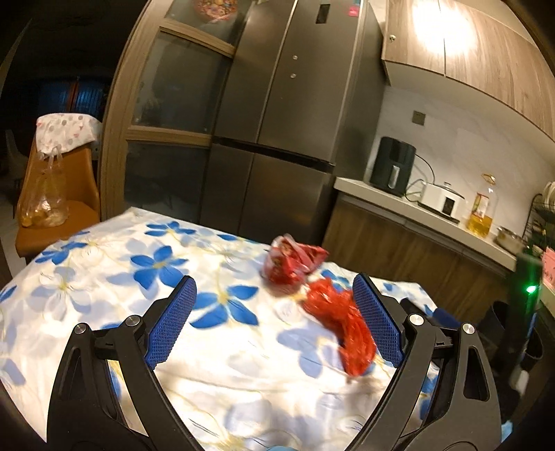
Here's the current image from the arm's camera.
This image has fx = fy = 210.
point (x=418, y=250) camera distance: 70.3 cm
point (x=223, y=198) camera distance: 109.5 cm
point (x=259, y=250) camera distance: 41.5 cm
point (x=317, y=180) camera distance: 78.5 cm
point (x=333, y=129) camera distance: 71.3 cm
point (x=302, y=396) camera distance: 14.7 cm
